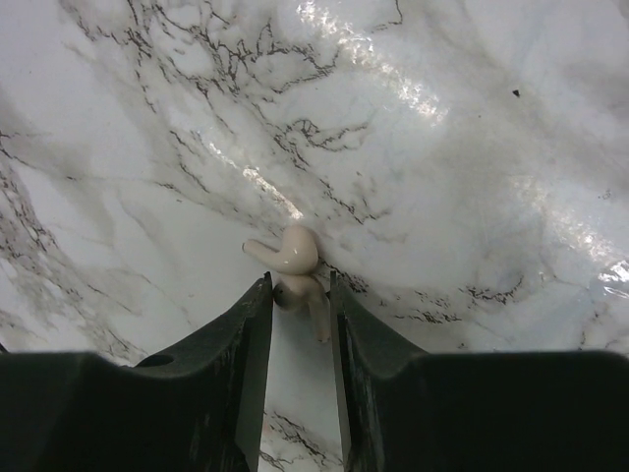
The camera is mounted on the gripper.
If I'm looking through this camera, how far away is pixel (538, 40)? Reply in plain English.
Measured from the camera, pixel (538, 40) is 12 centimetres away.

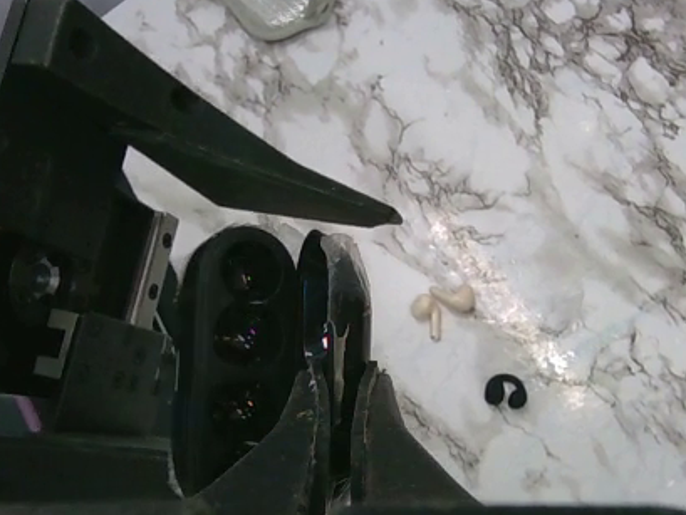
If I'm looking through this camera, how far away is pixel (128, 390)? Reply in plain English.
Measured from the camera, pixel (128, 390) is 23 centimetres away.

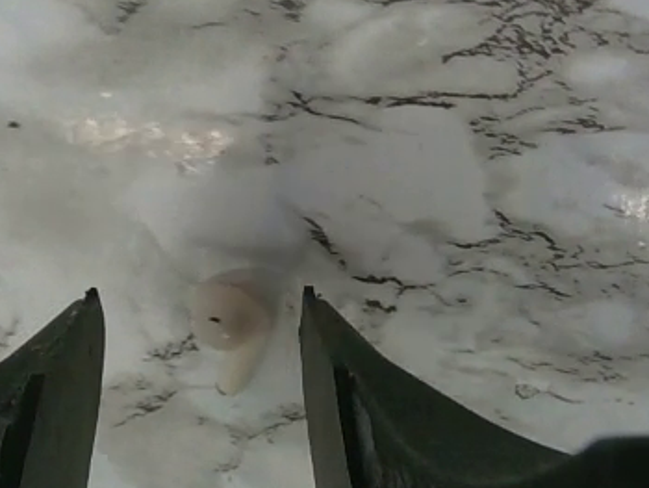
If I'm looking through this camera, how far away is pixel (104, 64)? Reply in plain English.
Measured from the camera, pixel (104, 64) is 16 centimetres away.

